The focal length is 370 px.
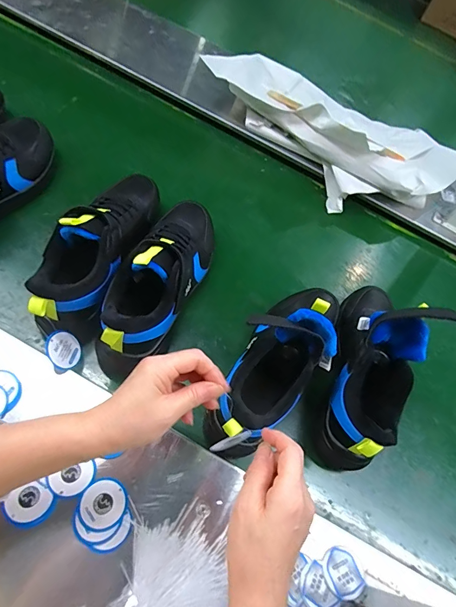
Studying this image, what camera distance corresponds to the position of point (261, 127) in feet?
2.327

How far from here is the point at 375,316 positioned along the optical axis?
465 mm

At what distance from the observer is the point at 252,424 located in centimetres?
38.7

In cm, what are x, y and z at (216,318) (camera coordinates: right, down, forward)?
(-1.7, 2.3, 55.5)

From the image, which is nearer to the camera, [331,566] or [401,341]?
[331,566]

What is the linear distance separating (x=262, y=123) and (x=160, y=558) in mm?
705

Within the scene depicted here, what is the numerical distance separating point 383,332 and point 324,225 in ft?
0.989

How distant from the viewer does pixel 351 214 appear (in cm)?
72.0

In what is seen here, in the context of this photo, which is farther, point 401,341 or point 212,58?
point 212,58

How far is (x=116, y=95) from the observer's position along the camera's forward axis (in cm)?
74.7

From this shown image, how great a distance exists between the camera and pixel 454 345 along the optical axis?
625mm

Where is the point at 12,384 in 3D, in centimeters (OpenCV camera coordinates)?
(-25.0, 9.4, 42.3)

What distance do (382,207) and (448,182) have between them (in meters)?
0.125

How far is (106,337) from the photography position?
0.407 metres

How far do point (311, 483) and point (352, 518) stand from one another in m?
0.062

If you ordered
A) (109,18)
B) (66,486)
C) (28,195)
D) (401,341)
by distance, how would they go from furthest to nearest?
(109,18) → (28,195) → (401,341) → (66,486)

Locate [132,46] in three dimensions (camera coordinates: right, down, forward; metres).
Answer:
(-0.208, -0.561, 0.799)

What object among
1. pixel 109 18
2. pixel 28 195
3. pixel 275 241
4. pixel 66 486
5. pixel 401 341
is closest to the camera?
pixel 66 486

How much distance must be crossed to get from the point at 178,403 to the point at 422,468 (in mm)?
394

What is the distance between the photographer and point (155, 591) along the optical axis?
0.345 metres

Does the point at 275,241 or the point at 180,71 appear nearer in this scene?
the point at 275,241

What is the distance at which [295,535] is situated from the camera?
0.280 meters

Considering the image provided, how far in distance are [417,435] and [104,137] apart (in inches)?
28.81
